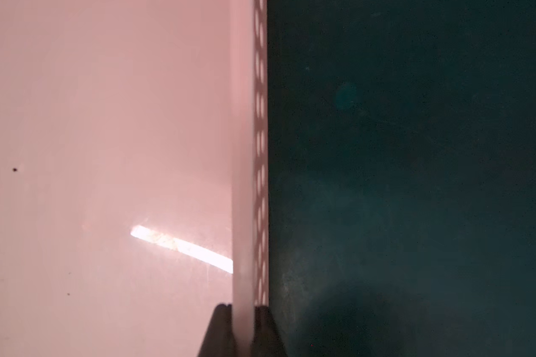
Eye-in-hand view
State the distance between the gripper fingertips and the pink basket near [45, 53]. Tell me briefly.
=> 17.9 cm.
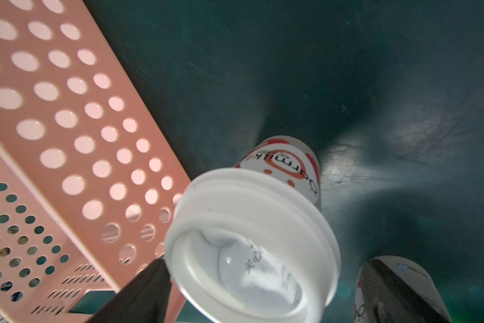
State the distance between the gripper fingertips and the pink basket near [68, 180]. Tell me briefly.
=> 9.8 cm.
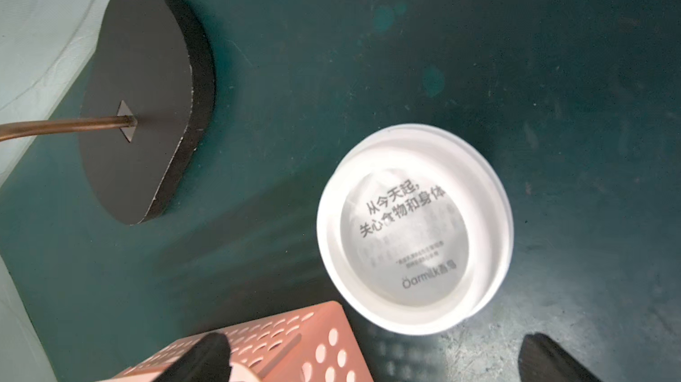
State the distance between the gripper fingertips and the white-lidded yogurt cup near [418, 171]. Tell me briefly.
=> 5.5 cm.
